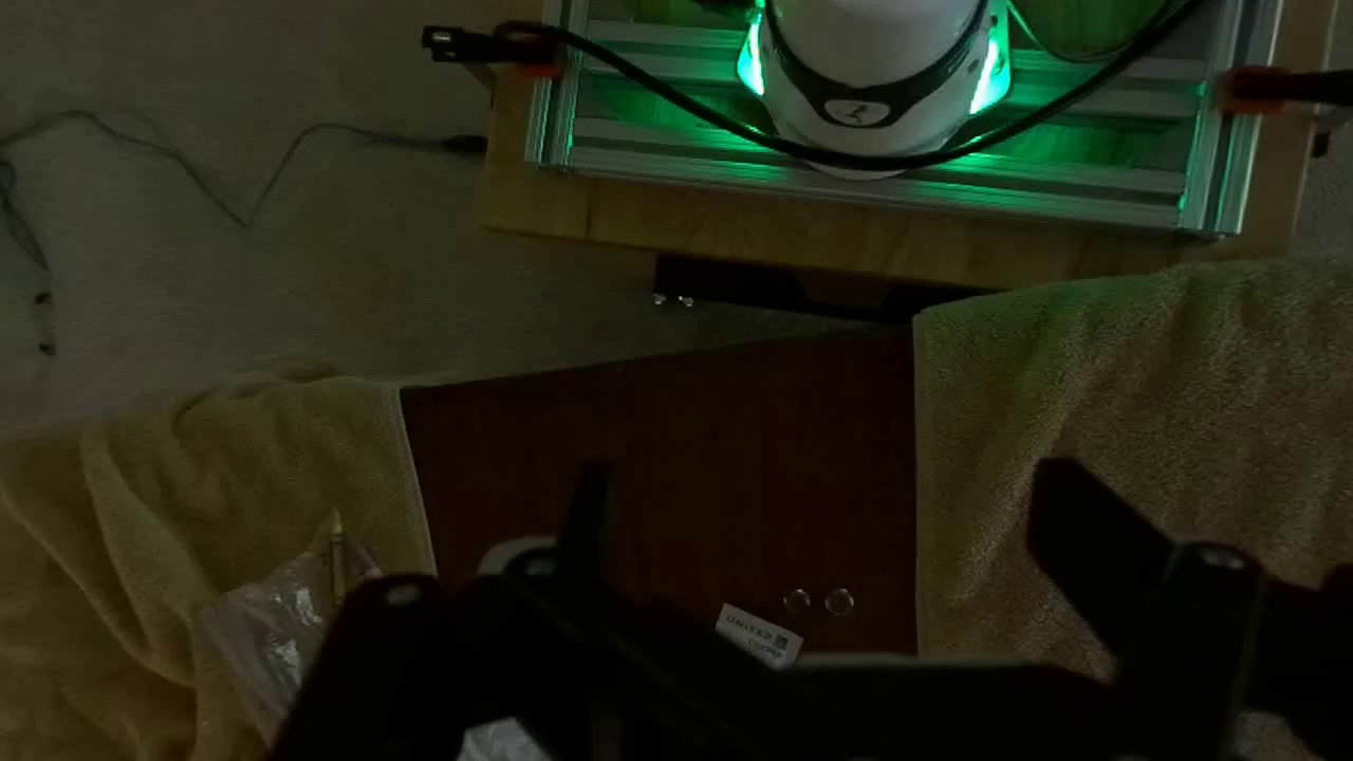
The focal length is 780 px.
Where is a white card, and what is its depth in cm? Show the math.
Location: (759, 634)
Endpoints: (717, 619), (797, 655)
Span in pixels = sqrt((797 - 717)^2 + (655 - 619)^2) = 88 px
Physical span: about 6.5 cm
Depth = focal length * physical span / span in pixels = 780 * 6.5 / 88 = 57.6 cm
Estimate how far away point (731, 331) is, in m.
1.372
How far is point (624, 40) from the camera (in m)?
0.603
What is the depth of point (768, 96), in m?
0.539
